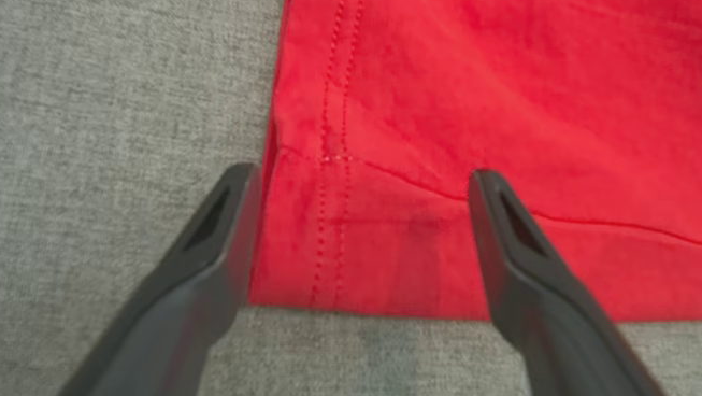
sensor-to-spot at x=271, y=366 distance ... 4.1 in
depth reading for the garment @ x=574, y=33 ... 5.9 in
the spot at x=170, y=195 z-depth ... 4.1 in
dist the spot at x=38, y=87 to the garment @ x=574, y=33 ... 5.5 in
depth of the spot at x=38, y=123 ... 3.9 in
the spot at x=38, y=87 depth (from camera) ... 4.0 in
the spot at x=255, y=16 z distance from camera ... 4.8 in
